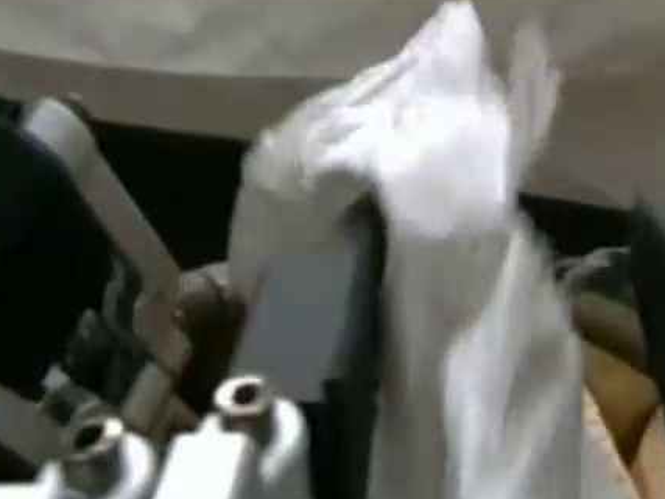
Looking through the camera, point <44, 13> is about 51.4 cm away.
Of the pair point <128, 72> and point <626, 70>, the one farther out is point <128, 72>.
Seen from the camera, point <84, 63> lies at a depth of 51.5 cm.
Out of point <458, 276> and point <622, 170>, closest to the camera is point <458, 276>.
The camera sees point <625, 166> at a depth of 46.1 cm.
